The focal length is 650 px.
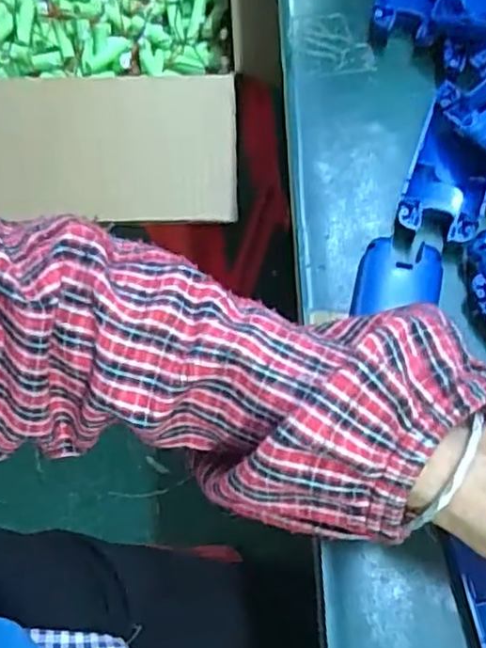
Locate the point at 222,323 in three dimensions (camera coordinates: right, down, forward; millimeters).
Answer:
(-8, 1, 255)

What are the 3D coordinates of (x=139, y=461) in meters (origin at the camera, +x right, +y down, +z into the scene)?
(-0.164, 0.222, 1.016)

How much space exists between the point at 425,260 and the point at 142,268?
0.151 m

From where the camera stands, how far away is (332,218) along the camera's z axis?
1.187 ft

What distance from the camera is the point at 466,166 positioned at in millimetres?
360

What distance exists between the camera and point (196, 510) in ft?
3.282

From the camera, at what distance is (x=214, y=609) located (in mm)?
433

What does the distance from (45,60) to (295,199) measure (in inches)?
17.33

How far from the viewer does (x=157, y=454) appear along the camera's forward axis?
101.7 cm

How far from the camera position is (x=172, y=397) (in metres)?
0.254

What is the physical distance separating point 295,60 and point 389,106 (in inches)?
2.58

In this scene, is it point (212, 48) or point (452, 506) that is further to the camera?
point (212, 48)

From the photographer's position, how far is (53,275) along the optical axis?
256 mm

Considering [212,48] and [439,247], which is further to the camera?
[212,48]

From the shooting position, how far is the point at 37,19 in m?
0.710

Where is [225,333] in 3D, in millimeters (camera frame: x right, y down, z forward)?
(-7, 5, 251)

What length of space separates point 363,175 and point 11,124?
0.389 metres

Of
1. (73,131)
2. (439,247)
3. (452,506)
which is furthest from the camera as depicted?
(73,131)

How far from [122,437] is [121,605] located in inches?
24.12

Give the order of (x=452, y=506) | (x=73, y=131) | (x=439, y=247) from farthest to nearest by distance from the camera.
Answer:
(x=73, y=131), (x=439, y=247), (x=452, y=506)

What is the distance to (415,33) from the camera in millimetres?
390

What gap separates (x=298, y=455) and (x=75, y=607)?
0.242m

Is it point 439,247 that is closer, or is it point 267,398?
point 267,398
